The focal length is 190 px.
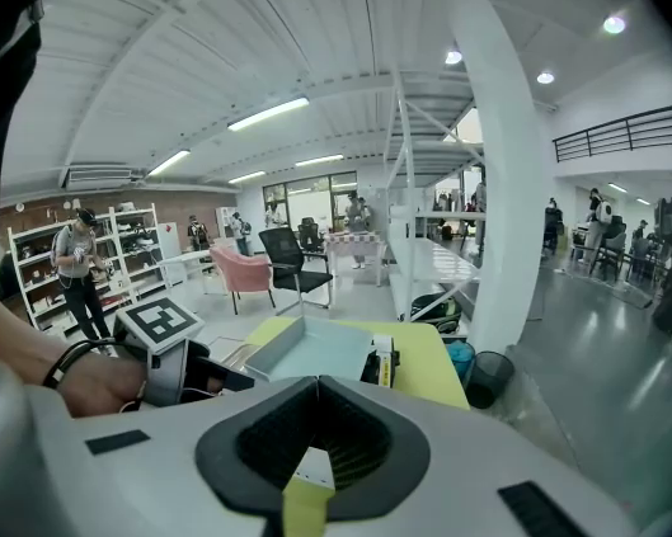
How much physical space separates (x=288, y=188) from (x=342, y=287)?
3.509 m

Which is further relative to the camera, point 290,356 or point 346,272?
point 346,272

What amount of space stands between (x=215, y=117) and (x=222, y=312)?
9.487ft

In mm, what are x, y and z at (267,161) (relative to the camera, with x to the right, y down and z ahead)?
(-1609, -2620, 4215)

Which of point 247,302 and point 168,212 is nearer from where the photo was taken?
point 247,302

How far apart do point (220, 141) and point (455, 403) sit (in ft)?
14.919

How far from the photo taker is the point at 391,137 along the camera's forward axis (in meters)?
1.762

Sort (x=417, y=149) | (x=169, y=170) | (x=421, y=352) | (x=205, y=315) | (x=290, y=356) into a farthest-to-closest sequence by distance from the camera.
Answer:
(x=169, y=170)
(x=205, y=315)
(x=417, y=149)
(x=421, y=352)
(x=290, y=356)

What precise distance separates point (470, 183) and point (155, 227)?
7.933m

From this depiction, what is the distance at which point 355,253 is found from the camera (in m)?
2.754

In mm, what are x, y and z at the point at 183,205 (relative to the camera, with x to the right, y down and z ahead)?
(-4015, -1793, 4164)

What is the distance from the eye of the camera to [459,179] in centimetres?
475.9

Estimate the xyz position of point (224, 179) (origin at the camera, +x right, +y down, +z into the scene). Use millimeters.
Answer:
(-3098, -2586, 4716)

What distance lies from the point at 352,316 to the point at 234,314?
145.6 cm

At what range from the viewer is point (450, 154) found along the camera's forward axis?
1.131 metres

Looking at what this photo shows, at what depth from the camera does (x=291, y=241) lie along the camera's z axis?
6.953 feet

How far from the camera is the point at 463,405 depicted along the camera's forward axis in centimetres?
29.8

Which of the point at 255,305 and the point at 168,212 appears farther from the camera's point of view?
the point at 168,212

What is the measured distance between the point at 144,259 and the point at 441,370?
17.114 feet

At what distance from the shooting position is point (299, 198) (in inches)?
196.48

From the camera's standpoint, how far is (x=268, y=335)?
23.35 inches

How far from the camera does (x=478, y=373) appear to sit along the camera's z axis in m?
0.837

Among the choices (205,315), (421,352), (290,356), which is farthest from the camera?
(205,315)
